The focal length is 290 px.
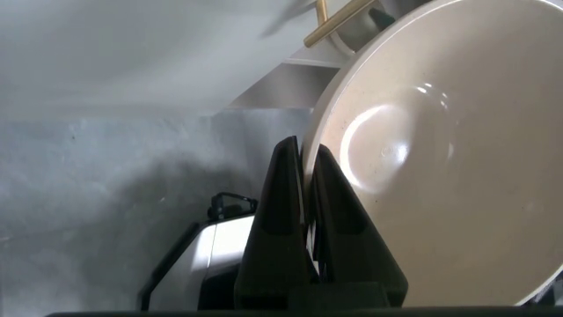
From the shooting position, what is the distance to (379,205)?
0.168m

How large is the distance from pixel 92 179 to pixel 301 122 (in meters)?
0.583

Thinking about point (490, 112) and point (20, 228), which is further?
point (20, 228)

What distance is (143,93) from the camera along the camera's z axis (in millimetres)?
404

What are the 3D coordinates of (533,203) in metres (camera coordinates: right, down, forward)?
(0.131, 0.022, 0.145)

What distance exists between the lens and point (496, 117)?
154 mm

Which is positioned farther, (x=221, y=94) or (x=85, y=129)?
(x=85, y=129)

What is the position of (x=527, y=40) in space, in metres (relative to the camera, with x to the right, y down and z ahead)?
(0.111, -0.054, 0.126)

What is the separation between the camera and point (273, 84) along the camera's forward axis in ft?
2.384

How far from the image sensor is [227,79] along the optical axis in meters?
0.404

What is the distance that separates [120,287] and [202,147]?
15.20 inches

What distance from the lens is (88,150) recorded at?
636mm

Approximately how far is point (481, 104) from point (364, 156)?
0.069 meters

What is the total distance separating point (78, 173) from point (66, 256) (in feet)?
0.604

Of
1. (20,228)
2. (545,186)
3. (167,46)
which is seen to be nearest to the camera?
(545,186)

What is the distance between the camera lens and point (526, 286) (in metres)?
0.134

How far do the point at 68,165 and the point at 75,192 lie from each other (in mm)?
61

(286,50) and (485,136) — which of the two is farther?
(286,50)

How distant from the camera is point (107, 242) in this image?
25.75 inches

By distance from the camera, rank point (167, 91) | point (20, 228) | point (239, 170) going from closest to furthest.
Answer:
1. point (167, 91)
2. point (20, 228)
3. point (239, 170)

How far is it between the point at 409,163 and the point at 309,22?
0.167 metres

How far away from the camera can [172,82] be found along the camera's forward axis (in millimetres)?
376

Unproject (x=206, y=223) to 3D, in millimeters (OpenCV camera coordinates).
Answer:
(-139, 118, 541)
